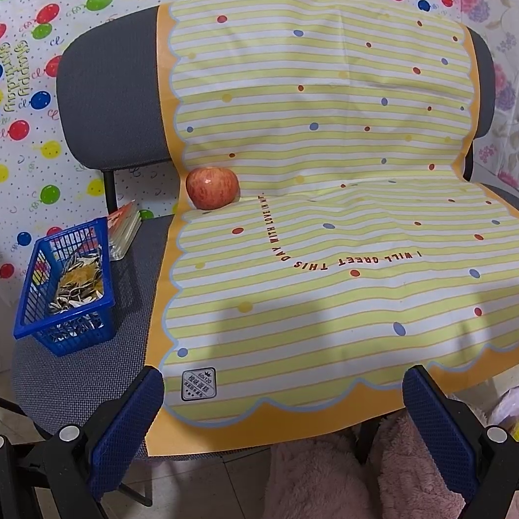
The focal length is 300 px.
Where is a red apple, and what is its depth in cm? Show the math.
Location: (212, 187)
Edge pixels: (186, 192), (239, 183)
Span in pixels = √((239 − 186)² + (192 − 183)²) = 54 px
Actual span ≈ 8.1 cm
Depth = focal length × actual span ÷ span in pixels = 300 × 8.1 ÷ 54 = 45.0 cm
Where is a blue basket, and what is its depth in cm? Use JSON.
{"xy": [67, 285], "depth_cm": 27.8}
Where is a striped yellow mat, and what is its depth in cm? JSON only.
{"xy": [353, 264], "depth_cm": 30.5}
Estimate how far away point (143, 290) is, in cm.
31.8
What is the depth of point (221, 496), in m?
0.537
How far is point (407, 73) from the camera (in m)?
0.398
